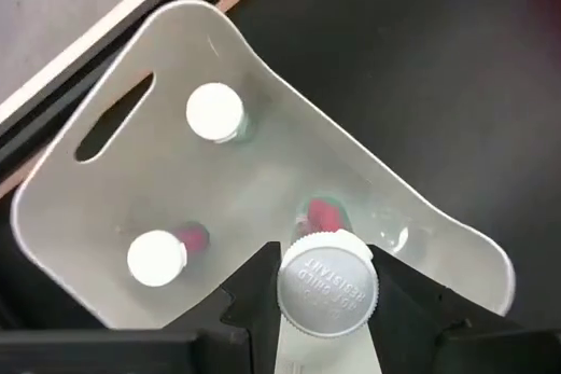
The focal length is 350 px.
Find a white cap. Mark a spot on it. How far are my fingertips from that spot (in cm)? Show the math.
Where the fingertips would meet: at (322, 258), depth ≈ 11.0 cm
White cap: at (156, 253), depth ≈ 17.7 cm
Ahead = object depth − fingertip depth = 17.7 − 11.0 = 6.7 cm
Right of the fingertips ≈ -7.8 cm
Down from the fingertips ≈ 1.0 cm
Total distance = √(ahead² + right² + down²) = √(6.7² + (-7.8)² + 1.0²) = 10.3 cm
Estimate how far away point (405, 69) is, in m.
0.23
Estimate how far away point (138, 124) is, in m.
0.19
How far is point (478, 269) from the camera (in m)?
0.17
